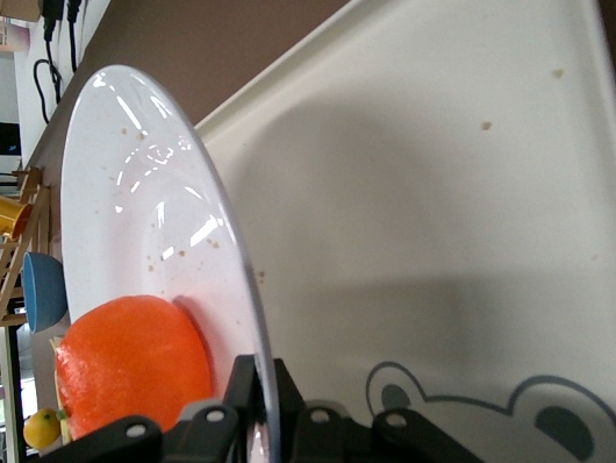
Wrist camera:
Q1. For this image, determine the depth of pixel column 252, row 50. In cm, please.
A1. Approximately 27.2 centimeters.

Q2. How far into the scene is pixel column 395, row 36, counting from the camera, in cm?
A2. Approximately 18.5 centimeters.

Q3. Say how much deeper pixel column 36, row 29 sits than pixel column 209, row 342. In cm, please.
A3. Approximately 66.8 centimeters.

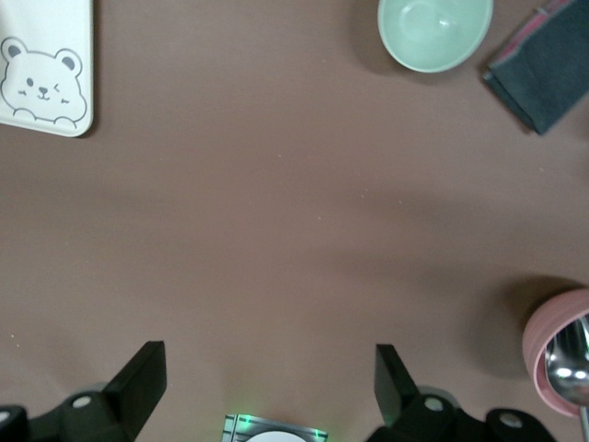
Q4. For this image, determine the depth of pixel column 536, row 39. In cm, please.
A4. Approximately 41.7 centimeters.

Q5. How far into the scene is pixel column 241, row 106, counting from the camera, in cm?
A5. Approximately 47.6 centimeters.

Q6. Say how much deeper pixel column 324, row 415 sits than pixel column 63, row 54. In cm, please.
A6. Approximately 18.9 centimeters.

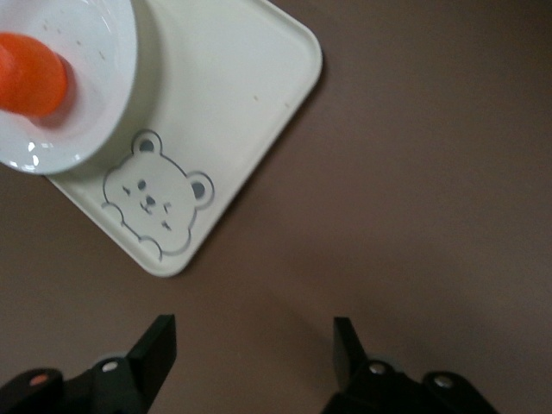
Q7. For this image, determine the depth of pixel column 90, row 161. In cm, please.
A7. Approximately 34.7 centimeters.

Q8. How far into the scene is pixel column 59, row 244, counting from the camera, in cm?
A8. Approximately 36.7 centimeters.

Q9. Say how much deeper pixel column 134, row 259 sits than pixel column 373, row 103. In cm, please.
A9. Approximately 5.5 centimeters.

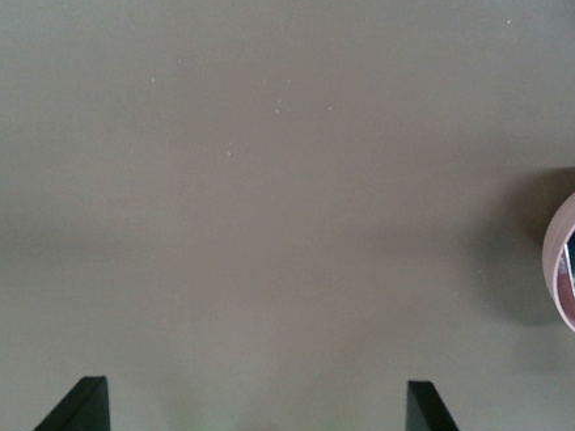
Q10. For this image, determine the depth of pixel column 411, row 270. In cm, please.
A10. Approximately 59.1 centimeters.

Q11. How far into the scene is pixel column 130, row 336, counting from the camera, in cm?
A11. Approximately 62.8 centimeters.

